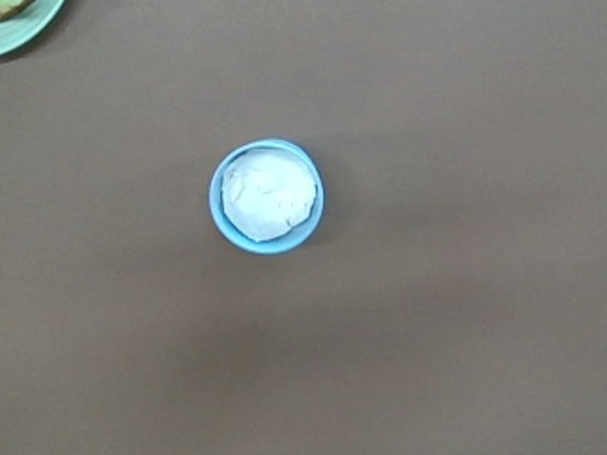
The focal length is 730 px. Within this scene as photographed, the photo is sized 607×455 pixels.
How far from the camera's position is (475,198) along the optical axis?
600 millimetres

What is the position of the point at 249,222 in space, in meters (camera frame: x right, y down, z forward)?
(-0.039, -0.004, 0.531)

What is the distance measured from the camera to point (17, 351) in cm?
64.2

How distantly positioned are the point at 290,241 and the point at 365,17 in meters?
0.19

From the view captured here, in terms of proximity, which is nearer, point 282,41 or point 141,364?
point 282,41

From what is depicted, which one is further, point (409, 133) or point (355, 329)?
point (355, 329)

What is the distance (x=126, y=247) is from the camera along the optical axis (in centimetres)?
61.8

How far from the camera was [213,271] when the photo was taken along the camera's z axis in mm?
621

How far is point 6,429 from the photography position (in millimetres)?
660

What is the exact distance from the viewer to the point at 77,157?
0.60 m

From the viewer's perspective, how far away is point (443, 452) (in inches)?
25.70

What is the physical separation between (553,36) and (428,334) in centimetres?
26.9

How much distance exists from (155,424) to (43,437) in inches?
4.05

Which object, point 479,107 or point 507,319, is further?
point 507,319

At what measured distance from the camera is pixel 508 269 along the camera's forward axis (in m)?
0.61

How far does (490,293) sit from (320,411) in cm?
18.2

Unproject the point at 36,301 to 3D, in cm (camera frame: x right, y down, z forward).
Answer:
(-23.0, 6.3, 63.1)

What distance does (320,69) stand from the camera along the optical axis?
579 millimetres

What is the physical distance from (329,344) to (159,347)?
0.486 ft

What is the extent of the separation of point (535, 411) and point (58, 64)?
50.3 cm

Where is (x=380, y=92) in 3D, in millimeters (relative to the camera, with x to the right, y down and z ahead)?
(62, -110, 582)
